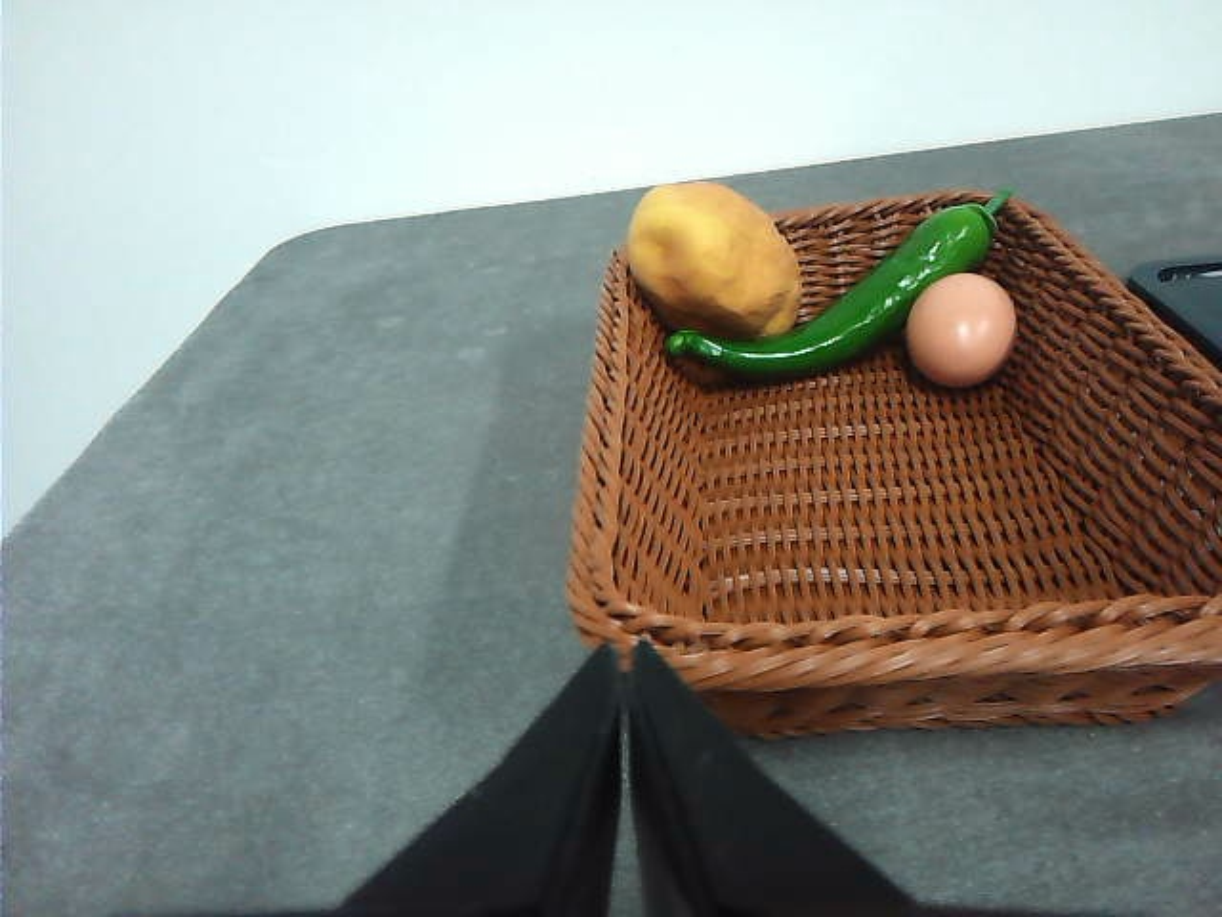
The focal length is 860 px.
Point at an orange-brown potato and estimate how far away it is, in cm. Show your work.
Pixel: (713, 260)
Edges: (627, 259), (797, 259)
Span in the image = 797 - 627 = 170 px
Physical span ≈ 7.5 cm
Distance = focal length · physical span / span in the image = 860 · 7.5 / 170 = 37.9 cm
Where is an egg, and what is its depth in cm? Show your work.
Pixel: (963, 329)
Edges: (942, 385), (979, 275)
Span in the image = √((979 - 942)² + (385 - 275)²) = 116 px
Physical span ≈ 4.9 cm
Distance = focal length · physical span / span in the image = 860 · 4.9 / 116 = 36.3 cm
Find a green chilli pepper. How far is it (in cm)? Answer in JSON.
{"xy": [852, 304], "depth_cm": 38.7}
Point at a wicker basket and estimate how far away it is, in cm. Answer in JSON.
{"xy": [860, 640], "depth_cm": 19.5}
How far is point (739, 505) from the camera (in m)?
0.323
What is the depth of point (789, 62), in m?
0.656
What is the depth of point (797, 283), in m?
0.387
